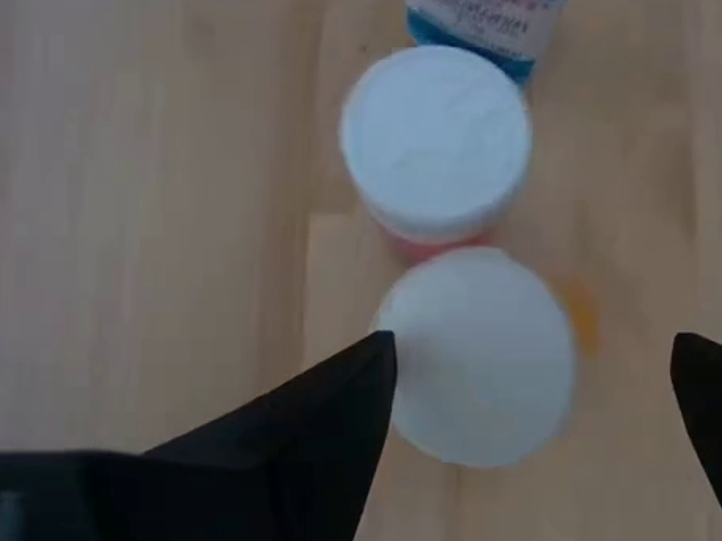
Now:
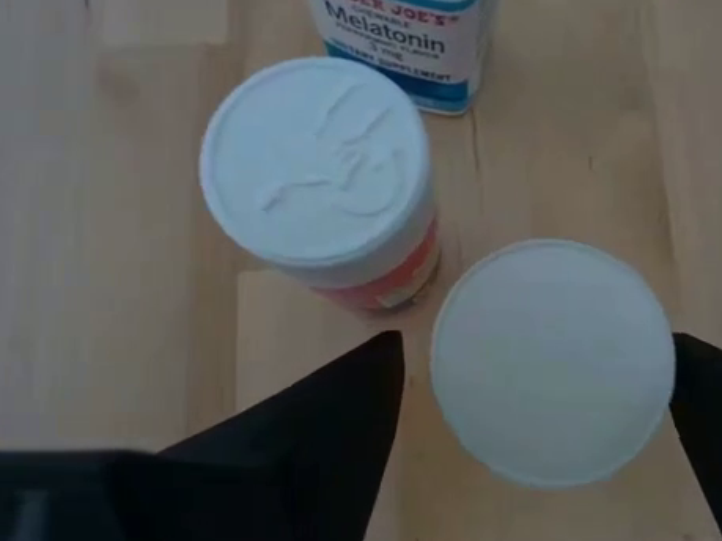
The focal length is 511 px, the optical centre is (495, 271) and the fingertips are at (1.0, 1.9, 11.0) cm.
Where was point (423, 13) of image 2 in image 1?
out of view
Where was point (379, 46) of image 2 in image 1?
[465, 20]
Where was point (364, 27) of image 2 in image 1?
[456, 2]
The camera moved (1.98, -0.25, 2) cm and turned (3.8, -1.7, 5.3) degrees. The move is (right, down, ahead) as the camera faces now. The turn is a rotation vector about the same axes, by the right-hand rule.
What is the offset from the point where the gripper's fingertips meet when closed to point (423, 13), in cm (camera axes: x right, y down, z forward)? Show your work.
Same point in image 1: out of view, so can't triangulate
Depth ~ 12.2 cm
Right of the camera = (x - centre x) * depth / focal length = (423 - 495) * 12.2 / 511 = -1.7 cm
Down from the camera = (y - centre y) * depth / focal length = (13 - 271) * 12.2 / 511 = -6.2 cm
Offset = (right, down, depth) - fingertips = (-1.7, -6.2, 12.2) - (1.0, 1.9, 11.0) = (-2.7, -8.1, 1.2) cm
Between the fingers? no
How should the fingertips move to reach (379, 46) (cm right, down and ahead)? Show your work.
Same point in image 1: (465, 20)
Lens distortion: small
With the camera's turn undone = (465, 20) rotated by (-3.8, 1.7, -5.3) degrees = (460, 64)
Parallax in x = 460 - 379 = 81 px
Pixels from centre = 460 - 495 = -35 px
Depth = (focal length * move right - pixels from centre * move ahead) / parallax = (511 * 1.98 - (-35) * 2) / 81 = (1011.78 - (-70)) / 81 = 1081.78 / 81 = 13.4 cm
Right of the camera = (x - centre x) * depth / focal length = (379 - 495) * 13.4 / 511 = -3.0 cm
Down from the camera = (y - centre y) * depth / focal length = (46 - 271) * 13.4 / 511 = -5.9 cm
Offset = (right, down, depth) - fingertips = (-3.0, -5.9, 13.4) - (1.0, 1.9, 11.0) = (-4.0, -7.8, 2.4) cm
Between the fingers? no
